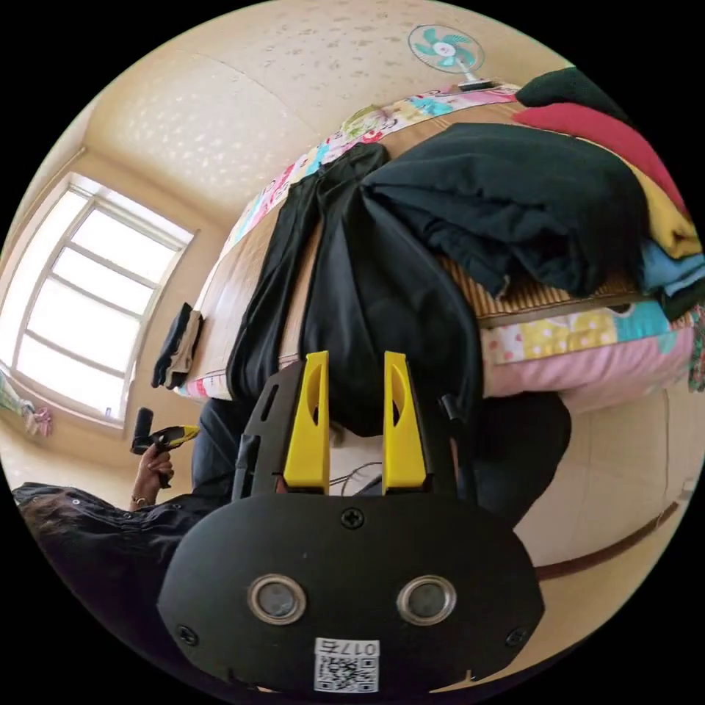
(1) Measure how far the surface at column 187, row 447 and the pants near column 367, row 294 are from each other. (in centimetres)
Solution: Looks like 198.7 centimetres.
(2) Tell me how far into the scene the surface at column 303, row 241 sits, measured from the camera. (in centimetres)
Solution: Approximately 46.7 centimetres.
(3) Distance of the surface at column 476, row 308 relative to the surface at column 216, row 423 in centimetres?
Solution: ~63.5 centimetres
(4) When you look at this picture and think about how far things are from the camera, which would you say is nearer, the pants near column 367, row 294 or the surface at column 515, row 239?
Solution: The surface at column 515, row 239 is closest.
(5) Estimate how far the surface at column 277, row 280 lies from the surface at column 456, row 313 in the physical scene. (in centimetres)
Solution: Best guess: 40.2 centimetres.
